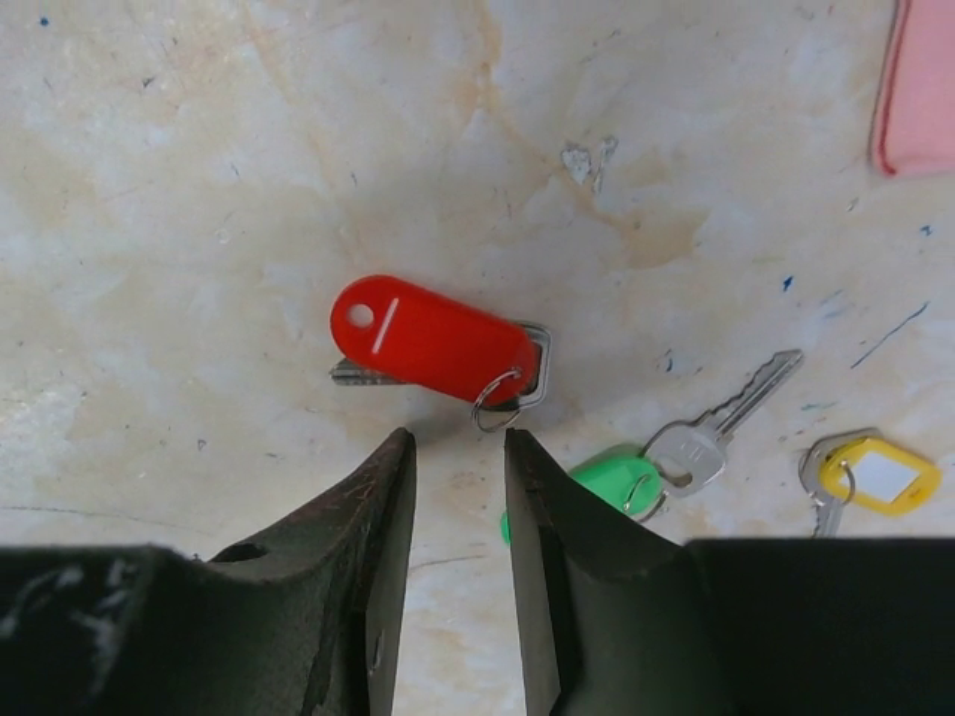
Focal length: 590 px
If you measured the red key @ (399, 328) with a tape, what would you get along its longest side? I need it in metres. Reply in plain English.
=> Probably 0.049 m.
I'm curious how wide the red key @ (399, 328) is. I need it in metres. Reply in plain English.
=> Looks like 0.022 m.
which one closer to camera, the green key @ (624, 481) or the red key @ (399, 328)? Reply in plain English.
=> That would be the red key.
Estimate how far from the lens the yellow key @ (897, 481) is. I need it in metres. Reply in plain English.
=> The depth is 0.182 m.
